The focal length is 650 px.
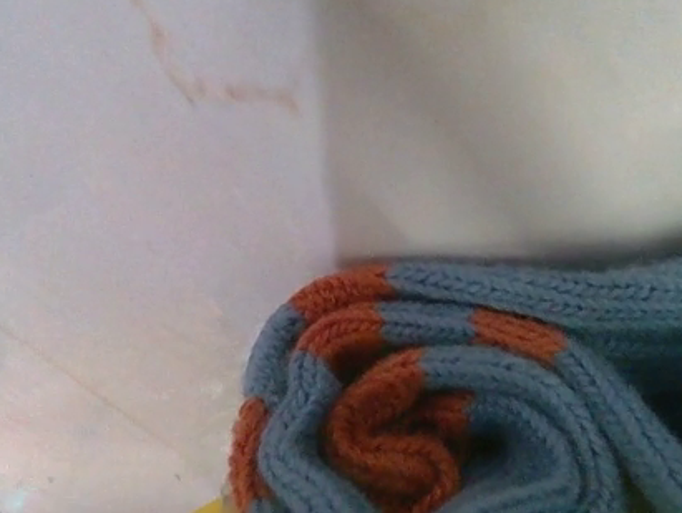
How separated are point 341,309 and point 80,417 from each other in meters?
0.052

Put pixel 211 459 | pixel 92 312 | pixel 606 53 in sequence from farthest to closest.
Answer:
pixel 211 459, pixel 92 312, pixel 606 53

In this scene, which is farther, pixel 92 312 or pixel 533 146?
pixel 92 312

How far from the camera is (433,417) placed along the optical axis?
65 millimetres

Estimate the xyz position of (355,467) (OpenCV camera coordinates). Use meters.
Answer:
(0.002, 0.021, 0.064)

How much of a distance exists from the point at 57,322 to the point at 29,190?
0.070 ft

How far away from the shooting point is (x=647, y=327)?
0.061 m

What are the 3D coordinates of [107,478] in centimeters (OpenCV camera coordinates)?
(-3.9, 3.7, 11.1)

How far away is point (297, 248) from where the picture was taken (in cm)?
6.6

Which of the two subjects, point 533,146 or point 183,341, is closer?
point 533,146

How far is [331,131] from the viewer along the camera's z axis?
0.182 ft

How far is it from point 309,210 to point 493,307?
0.021 metres

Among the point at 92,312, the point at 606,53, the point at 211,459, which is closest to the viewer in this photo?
the point at 606,53

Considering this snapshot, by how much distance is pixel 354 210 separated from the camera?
2.40 inches

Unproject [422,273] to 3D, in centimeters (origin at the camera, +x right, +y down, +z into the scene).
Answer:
(0.8, 0.2, 6.4)

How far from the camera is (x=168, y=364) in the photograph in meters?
0.084

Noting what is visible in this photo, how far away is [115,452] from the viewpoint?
104 millimetres

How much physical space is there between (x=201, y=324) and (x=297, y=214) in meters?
0.022

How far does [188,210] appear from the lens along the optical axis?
0.065 metres

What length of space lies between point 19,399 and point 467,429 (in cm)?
6.6

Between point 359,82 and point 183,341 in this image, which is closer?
point 359,82

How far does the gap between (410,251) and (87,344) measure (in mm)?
45

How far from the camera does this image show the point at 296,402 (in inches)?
2.59
